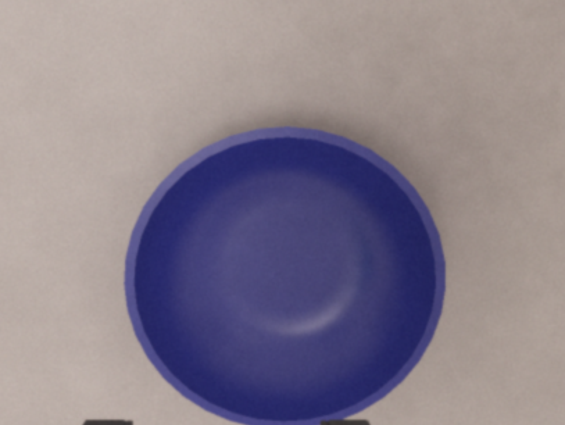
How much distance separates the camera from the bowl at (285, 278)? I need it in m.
0.277 meters
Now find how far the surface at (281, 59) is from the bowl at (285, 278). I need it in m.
0.071 meters
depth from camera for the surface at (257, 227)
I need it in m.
0.272 meters
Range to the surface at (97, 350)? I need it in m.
0.287 meters
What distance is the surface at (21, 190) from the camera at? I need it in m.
0.271 meters
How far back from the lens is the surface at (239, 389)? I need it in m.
0.271 meters
